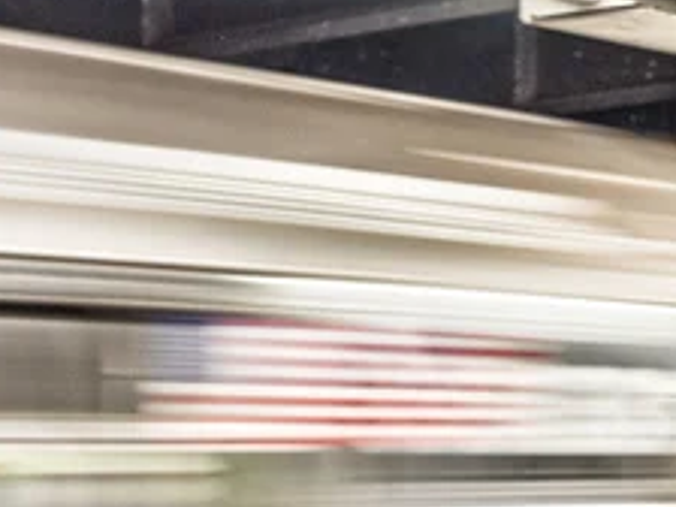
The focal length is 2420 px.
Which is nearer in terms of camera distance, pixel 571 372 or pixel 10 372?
pixel 10 372

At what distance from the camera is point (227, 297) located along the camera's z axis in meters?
4.38

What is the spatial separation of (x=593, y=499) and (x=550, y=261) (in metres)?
0.52

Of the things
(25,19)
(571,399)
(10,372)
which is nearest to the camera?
(10,372)

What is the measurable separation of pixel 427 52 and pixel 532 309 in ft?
11.9

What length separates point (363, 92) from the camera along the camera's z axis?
4793mm

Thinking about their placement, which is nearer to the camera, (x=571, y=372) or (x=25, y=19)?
(x=571, y=372)

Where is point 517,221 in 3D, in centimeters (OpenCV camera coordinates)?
(37, -7, 500)

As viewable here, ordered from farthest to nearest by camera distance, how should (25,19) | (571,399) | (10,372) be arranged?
(25,19), (571,399), (10,372)

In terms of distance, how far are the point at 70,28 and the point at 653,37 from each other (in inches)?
88.5

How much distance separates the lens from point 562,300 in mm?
5065

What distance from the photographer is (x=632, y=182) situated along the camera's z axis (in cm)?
538

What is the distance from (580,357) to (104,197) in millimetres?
1316

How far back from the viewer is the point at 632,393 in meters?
5.23

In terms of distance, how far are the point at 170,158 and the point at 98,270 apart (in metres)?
0.29

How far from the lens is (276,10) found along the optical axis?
26.2 ft

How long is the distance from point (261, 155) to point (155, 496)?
71 centimetres

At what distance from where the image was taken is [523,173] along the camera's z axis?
509 centimetres

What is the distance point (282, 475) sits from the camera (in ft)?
14.5

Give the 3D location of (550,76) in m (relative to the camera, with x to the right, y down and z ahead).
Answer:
(0.70, -0.58, 7.97)

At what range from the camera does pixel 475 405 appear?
482 cm

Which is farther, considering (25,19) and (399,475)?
(25,19)

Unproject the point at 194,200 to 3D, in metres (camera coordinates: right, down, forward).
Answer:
(-0.26, -0.09, 4.38)
